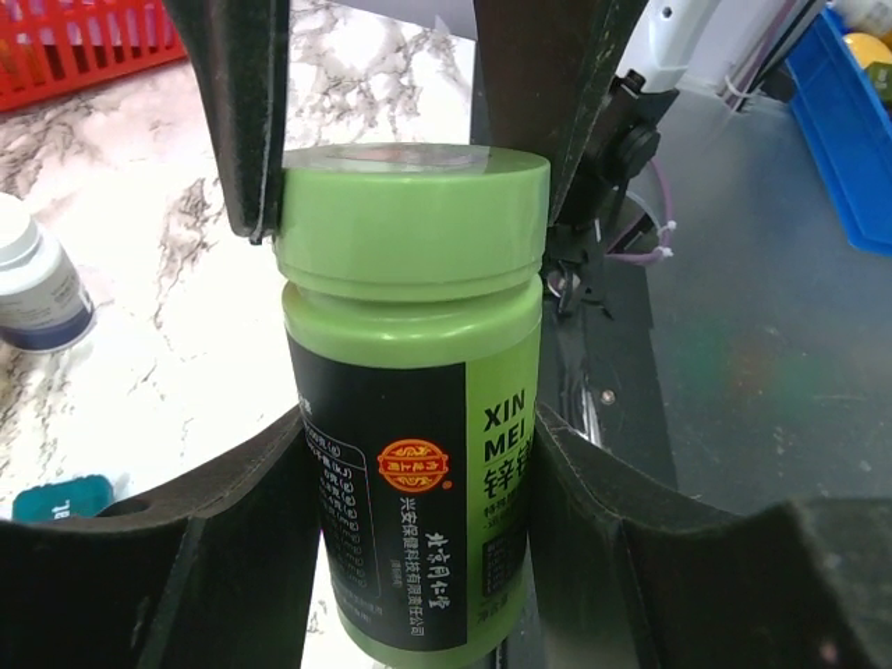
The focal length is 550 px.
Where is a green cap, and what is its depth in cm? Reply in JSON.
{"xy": [385, 222], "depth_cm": 7.7}
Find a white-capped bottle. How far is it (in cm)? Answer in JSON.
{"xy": [45, 300], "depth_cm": 28.6}
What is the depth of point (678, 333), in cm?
44.7
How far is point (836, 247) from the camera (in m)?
0.56
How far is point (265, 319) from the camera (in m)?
0.36
